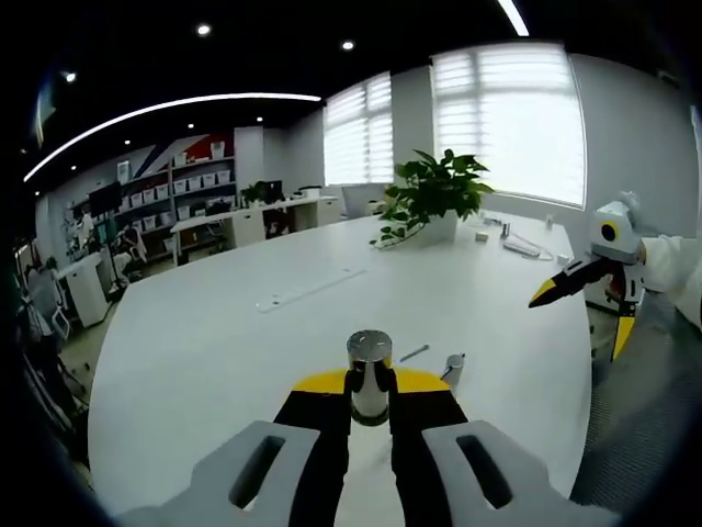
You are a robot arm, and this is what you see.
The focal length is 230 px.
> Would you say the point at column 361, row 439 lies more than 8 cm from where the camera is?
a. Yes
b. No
a. Yes
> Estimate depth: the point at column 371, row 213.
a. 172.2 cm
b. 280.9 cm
a. 172.2 cm
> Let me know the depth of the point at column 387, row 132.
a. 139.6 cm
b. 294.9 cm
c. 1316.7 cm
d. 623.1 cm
b. 294.9 cm
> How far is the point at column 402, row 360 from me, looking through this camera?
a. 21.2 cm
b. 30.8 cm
b. 30.8 cm
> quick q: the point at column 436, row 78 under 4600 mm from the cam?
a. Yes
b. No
a. Yes
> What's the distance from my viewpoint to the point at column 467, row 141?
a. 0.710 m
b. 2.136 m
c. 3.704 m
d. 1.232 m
b. 2.136 m
